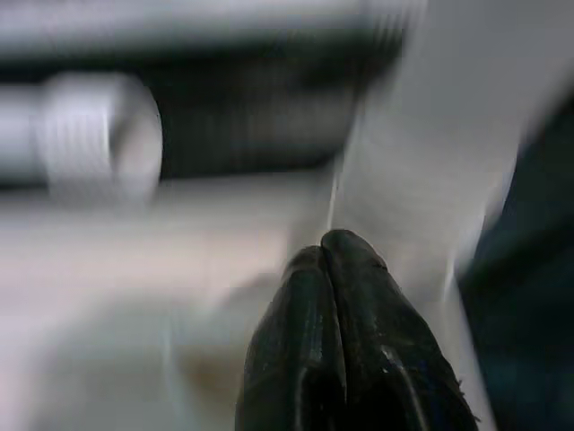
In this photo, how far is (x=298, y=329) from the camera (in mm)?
61

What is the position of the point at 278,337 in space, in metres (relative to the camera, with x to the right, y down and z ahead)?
(-0.001, 0.021, 0.062)

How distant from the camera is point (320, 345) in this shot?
5.9 cm

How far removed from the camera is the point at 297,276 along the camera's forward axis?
75 millimetres

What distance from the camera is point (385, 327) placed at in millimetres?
61

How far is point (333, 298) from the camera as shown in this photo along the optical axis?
0.070 meters

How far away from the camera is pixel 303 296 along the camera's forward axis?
0.068 metres

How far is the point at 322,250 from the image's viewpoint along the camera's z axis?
9.3cm

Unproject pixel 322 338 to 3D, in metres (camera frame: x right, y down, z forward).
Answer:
(0.006, 0.020, 0.060)

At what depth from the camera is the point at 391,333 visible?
0.198 ft

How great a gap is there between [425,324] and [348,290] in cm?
1.5

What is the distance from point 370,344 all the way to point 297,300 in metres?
0.015

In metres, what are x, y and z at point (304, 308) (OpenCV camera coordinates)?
(0.003, 0.017, 0.065)

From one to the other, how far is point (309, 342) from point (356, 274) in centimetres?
1.8

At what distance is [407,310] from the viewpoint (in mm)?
65
